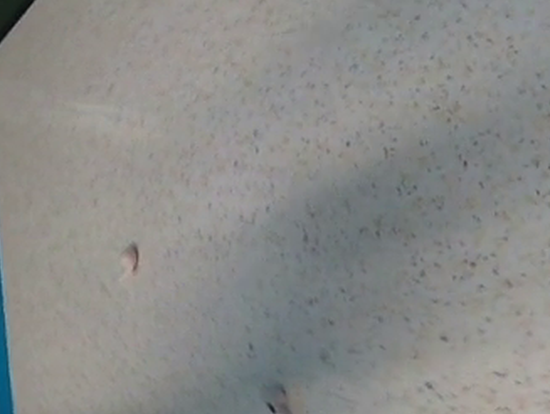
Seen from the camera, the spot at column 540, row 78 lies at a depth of 0.309 metres.
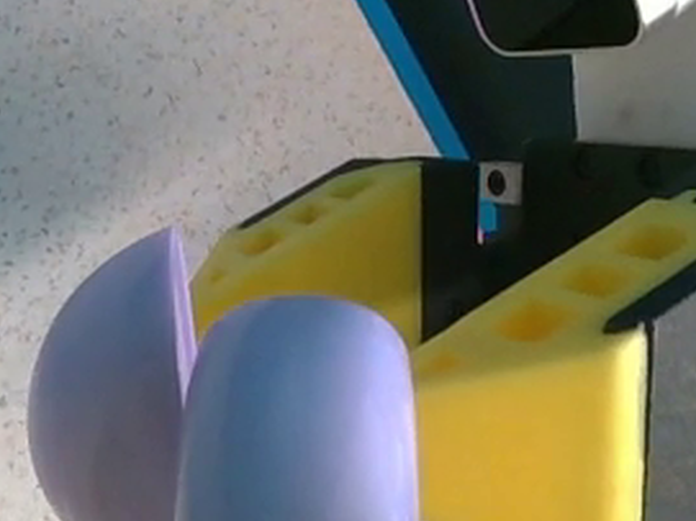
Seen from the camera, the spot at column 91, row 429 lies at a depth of 0.113 metres.
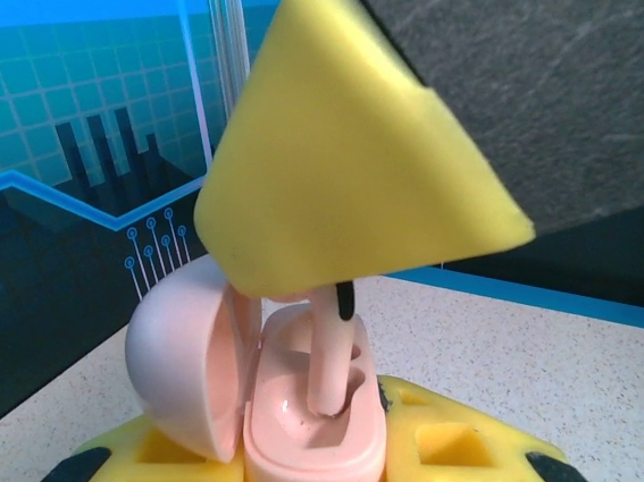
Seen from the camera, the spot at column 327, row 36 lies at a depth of 0.040 metres.
